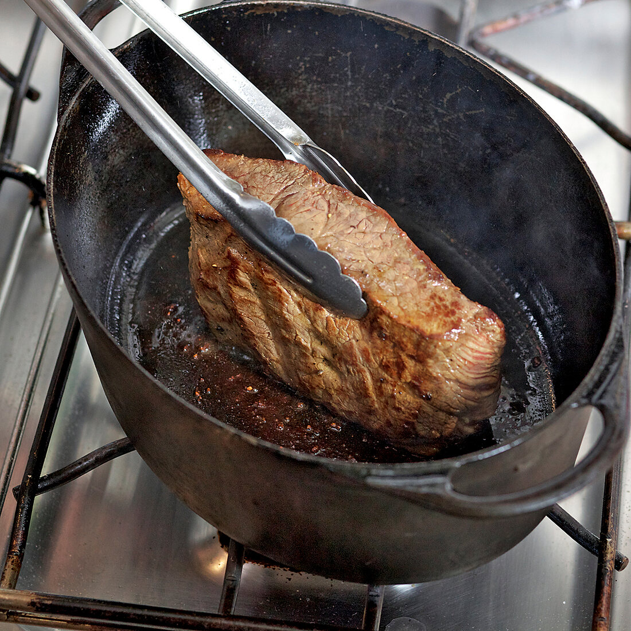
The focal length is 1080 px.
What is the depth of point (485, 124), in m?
0.543
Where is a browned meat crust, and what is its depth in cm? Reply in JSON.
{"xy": [337, 354], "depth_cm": 47.8}
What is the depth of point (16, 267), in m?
0.597
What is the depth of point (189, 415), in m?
0.393
